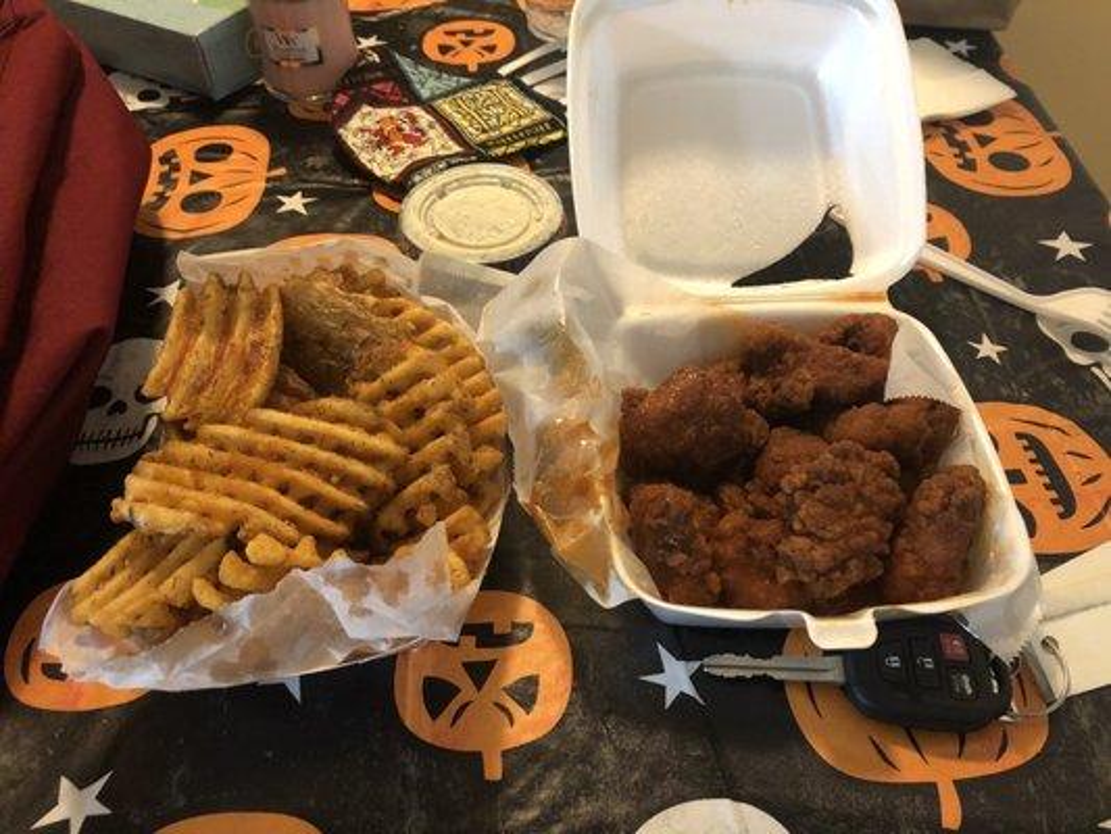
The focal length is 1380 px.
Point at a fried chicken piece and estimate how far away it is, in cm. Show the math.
Location: (803, 374)
Edge pixels: (720, 363), (884, 382)
Apparent size = sqrt((884 - 720)**2 + (382 - 363)**2) = 165 px
Actual size ~ 5.6 cm
Depth = focal length * actual size / apparent size = 1380 * 5.6 / 165 = 46.8 cm
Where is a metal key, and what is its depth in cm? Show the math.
Location: (899, 674)
Edge pixels: (703, 661), (1009, 682)
Apparent size = sqrt((1009 - 703)**2 + (682 - 661)**2) = 307 px
Actual size ~ 9.3 cm
Depth = focal length * actual size / apparent size = 1380 * 9.3 / 307 = 41.8 cm
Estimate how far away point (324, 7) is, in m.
0.623
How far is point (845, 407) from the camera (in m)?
0.469
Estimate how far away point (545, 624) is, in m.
0.454
